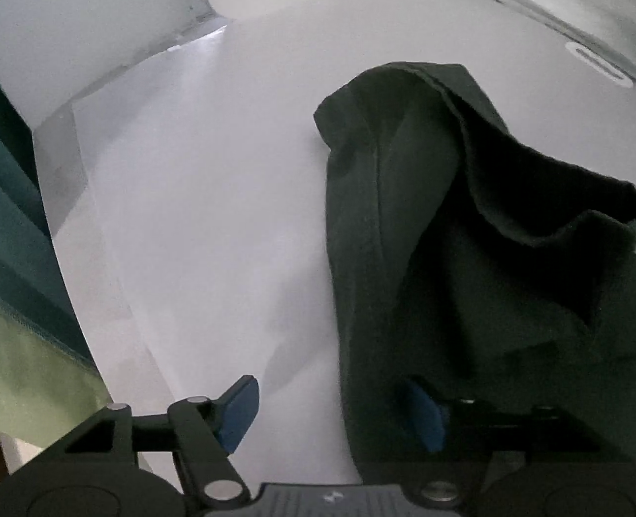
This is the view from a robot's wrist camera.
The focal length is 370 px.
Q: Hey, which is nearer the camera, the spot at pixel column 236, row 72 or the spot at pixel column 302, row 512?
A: the spot at pixel column 302, row 512
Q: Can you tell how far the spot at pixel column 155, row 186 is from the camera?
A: about 11.1 inches
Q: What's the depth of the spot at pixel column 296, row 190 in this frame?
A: about 10.1 inches
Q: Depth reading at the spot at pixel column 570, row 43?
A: about 14.6 inches
